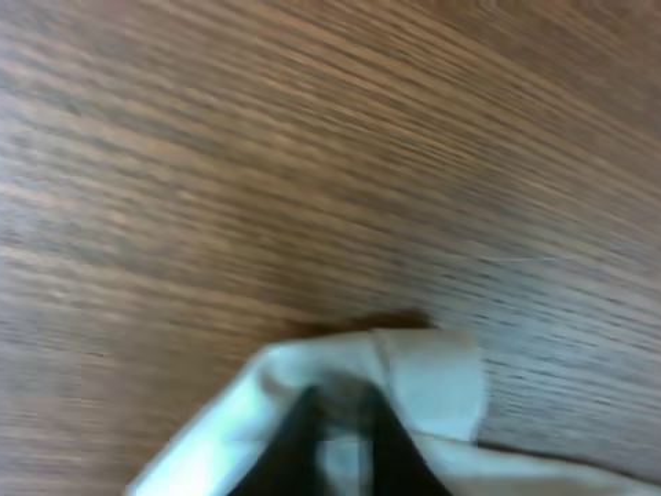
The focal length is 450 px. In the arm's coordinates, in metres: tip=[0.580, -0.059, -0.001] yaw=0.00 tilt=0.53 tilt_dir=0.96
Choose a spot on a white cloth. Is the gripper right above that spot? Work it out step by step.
White cloth: at (423, 364)
Going straight down, the gripper lands at: (333, 396)
Error right in the image ≈ 0.023 m
Error up in the image ≈ 0.006 m
Image right, in the arm's axes = (cos(yaw), sin(yaw)) = (cos(0.00), sin(0.00)) = (1.000, 0.000)
Image up, in the arm's axes = (-sin(yaw), cos(yaw)) = (0.000, 1.000)
Move = error right × image right + error up × image up = 0.023 × (1.000, 0.000) + 0.006 × (0.000, 1.000) = (0.023, 0.006) m
New position = tip + move = (0.580, -0.059) + (0.023, 0.006) = (0.603, -0.053) m
Length of the move = √(0.023² + 0.006²) = 0.024 m
Lined up (within 0.02 m)? 0.024 ≥ 0.02, so no
